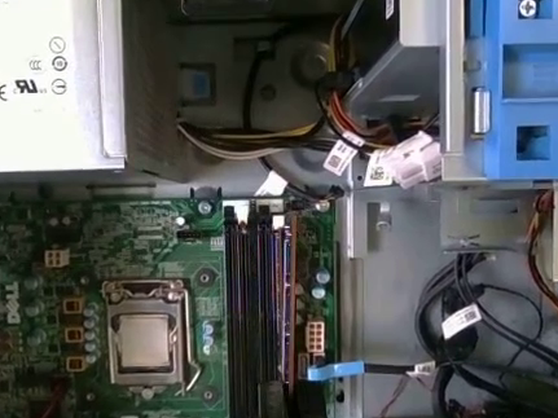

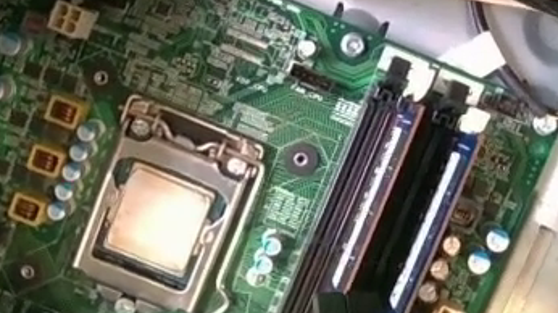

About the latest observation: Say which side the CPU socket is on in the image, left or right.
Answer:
Left.
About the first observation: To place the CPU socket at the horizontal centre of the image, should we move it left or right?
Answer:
Right.
